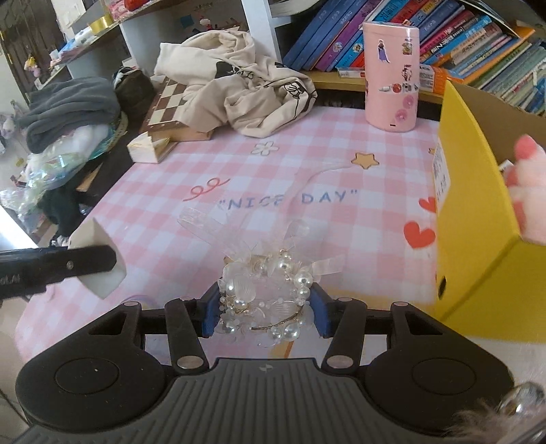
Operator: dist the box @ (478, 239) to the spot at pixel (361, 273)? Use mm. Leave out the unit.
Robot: 108
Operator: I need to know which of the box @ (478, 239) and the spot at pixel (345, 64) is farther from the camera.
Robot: spot at pixel (345, 64)
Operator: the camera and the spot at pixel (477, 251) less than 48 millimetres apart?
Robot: no
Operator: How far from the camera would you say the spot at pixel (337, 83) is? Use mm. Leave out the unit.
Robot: 387
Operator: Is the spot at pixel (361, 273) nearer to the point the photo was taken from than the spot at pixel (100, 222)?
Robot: yes
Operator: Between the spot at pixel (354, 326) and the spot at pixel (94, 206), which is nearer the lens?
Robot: spot at pixel (354, 326)
